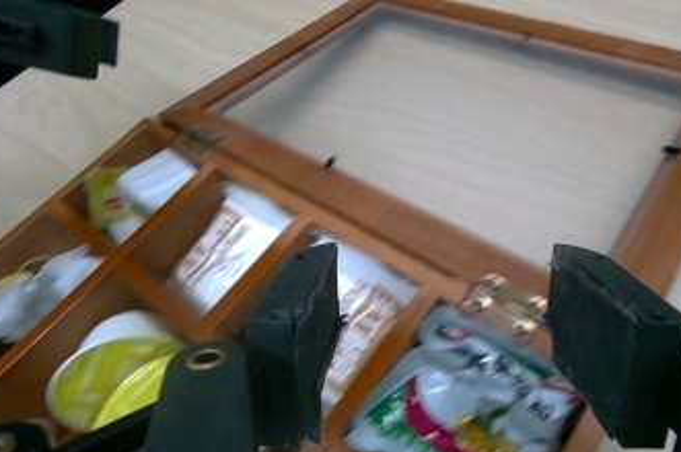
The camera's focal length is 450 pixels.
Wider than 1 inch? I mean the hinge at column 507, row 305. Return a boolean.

false

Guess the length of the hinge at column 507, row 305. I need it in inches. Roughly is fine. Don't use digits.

one inch

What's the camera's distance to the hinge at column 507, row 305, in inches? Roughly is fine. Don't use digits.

six inches

